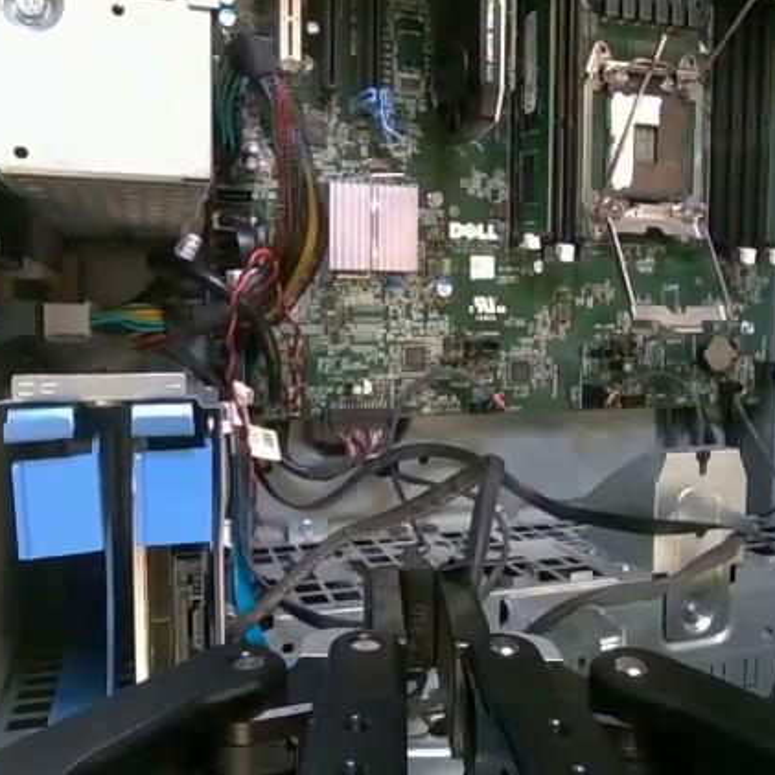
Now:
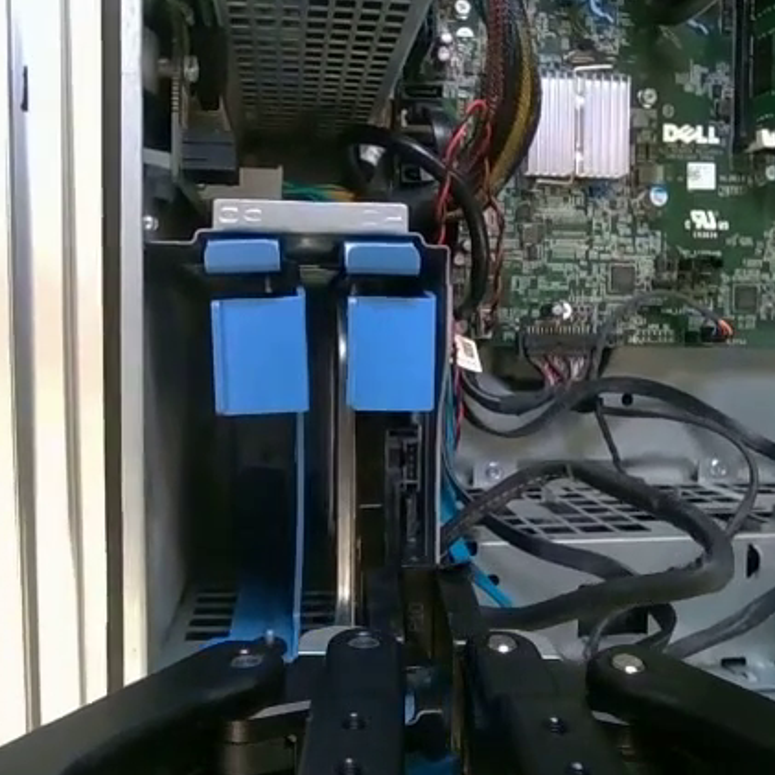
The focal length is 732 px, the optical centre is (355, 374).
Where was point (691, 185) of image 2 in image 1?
[473, 275]
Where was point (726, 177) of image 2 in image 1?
[503, 268]
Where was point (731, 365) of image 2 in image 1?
[511, 424]
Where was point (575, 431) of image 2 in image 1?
[378, 490]
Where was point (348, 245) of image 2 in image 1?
[134, 409]
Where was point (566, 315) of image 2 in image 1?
[366, 391]
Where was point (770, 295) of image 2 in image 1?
[540, 368]
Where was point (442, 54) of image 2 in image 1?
[250, 163]
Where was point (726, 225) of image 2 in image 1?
[503, 309]
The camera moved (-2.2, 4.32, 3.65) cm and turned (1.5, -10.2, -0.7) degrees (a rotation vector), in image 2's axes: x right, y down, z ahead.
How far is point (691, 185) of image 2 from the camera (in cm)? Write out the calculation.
Match in image 1: (473, 275)
Lens distortion: small
Without the rotation = (473, 275) rotated by (-1.5, 10.2, 0.7) degrees = (613, 293)
Disparity in y = 293 - 185 = 108 px
Pixels from centre = 293 - 374 = -81 px
Depth = (focal length * move down - pixels from centre * move ahead) / disparity = (732 * 4.32 - (-81) * 3.65) / 108 = (3162.24 - (-295.65)) / 108 = 3457.89 / 108 = 32.0 cm
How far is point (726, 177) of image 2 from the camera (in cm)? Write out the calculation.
Match in image 1: (503, 268)
Lens distortion: small
Without the rotation = (503, 268) rotated by (-1.5, 10.2, 0.7) degrees = (646, 285)
Disparity in y = 285 - 177 = 108 px
Pixels from centre = 285 - 374 = -89 px
Depth = (focal length * move down - pixels from centre * move ahead) / disparity = (732 * 4.32 - (-89) * 3.65) / 108 = (3162.24 - (-324.85)) / 108 = 3487.09 / 108 = 32.3 cm
